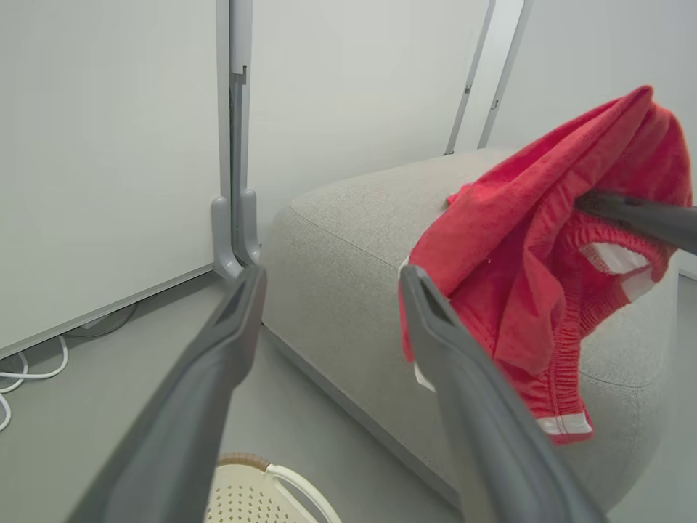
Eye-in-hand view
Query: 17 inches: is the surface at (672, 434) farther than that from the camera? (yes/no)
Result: Yes.
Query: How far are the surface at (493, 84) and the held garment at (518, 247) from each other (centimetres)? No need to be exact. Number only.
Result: 144
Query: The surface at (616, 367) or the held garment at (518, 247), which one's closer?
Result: held garment at (518, 247)
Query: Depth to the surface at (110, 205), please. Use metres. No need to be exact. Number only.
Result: 0.60
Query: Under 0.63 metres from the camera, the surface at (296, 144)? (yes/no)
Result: No.
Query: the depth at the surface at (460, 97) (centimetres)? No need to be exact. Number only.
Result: 144
